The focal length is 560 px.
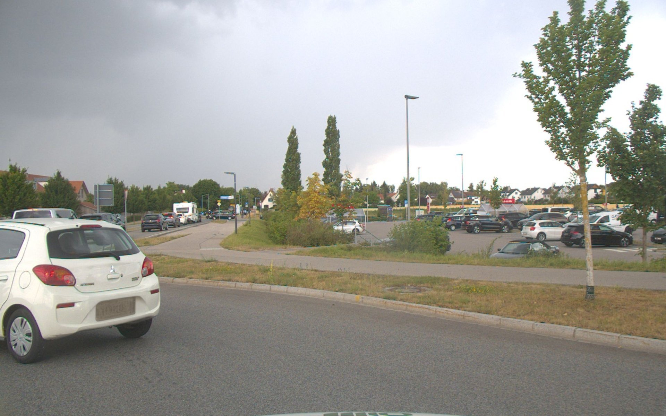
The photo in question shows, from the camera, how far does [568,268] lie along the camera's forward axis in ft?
44.9

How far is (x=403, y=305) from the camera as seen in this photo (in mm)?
9181

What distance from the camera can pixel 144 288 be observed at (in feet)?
21.0

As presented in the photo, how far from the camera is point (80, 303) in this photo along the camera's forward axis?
18.5 feet

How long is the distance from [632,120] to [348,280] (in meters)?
10.5

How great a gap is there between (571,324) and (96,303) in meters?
5.74

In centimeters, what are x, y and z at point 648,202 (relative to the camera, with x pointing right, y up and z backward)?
(949, 5, -1712)

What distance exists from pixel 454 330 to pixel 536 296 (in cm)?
284

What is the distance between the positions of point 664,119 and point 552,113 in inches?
477

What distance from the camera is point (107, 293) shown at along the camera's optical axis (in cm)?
598

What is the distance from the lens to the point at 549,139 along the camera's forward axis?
30.9 ft

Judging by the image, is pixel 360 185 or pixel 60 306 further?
pixel 360 185

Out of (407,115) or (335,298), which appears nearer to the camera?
(335,298)

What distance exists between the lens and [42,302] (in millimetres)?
5659

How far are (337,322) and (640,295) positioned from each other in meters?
5.33

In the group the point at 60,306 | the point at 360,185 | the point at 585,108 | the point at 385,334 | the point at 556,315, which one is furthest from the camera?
the point at 360,185

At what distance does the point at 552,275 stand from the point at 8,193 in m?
54.7

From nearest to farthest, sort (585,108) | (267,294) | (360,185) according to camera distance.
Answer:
(585,108), (267,294), (360,185)

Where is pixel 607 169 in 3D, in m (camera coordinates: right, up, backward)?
(8.67, 1.07, -18.06)

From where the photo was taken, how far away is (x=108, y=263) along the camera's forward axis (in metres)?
6.08

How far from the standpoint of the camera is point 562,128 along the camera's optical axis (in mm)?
9374

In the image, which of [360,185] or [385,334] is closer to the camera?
[385,334]

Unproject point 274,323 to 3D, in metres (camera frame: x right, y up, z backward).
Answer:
(-0.93, -1.63, -8.05)
